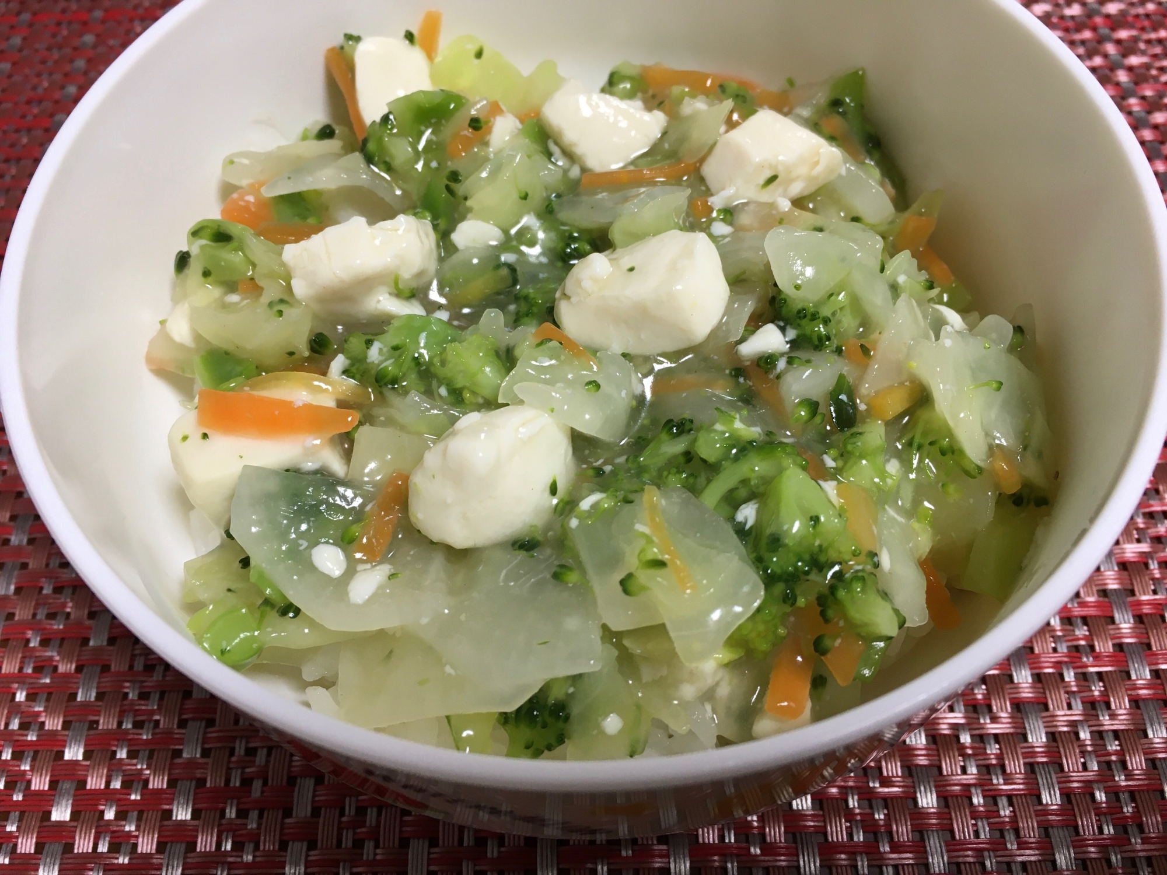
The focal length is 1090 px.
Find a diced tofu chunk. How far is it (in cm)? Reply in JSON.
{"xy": [232, 454], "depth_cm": 13.7}
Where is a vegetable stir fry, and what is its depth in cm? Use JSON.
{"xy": [588, 405], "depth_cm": 13.6}
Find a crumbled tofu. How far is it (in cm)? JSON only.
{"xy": [645, 295], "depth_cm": 13.8}
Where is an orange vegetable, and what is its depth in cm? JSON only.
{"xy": [268, 415], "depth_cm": 13.8}
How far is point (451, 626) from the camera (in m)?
0.12
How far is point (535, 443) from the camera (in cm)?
12.9
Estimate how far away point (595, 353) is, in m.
0.14
